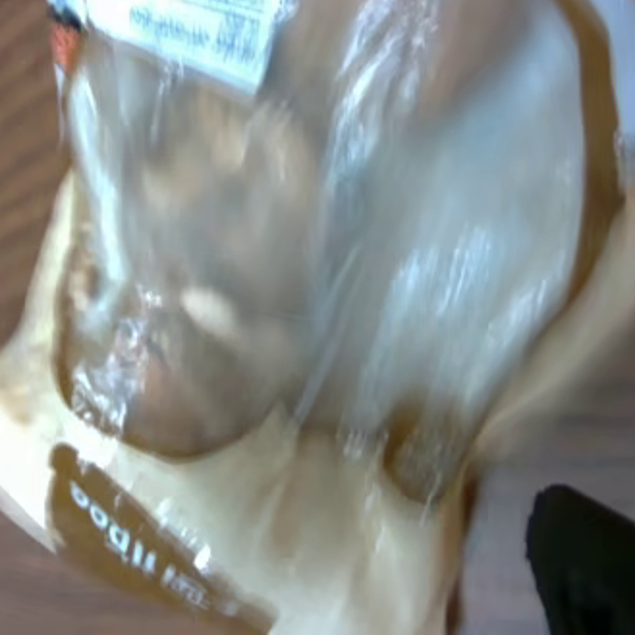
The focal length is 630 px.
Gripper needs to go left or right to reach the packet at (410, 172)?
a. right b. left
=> a.
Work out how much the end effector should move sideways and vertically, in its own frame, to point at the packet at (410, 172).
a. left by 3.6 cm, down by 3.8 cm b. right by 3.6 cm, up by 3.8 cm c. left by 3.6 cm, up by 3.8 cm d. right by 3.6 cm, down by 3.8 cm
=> b.
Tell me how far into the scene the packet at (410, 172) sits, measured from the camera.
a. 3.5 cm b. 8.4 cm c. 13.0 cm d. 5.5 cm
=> c.
